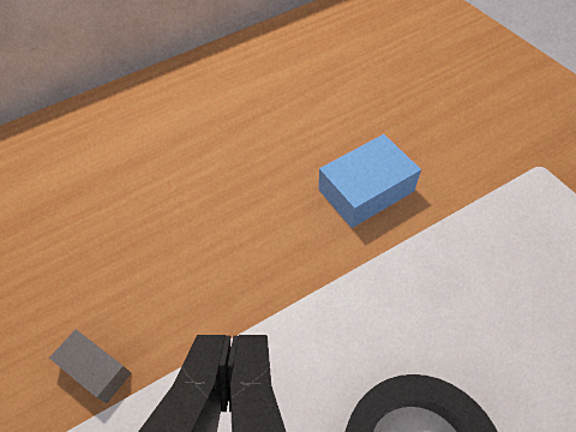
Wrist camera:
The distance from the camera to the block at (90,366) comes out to 37.2 centimeters.
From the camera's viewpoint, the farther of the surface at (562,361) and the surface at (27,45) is the surface at (27,45).
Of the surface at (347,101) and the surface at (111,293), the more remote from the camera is the surface at (347,101).
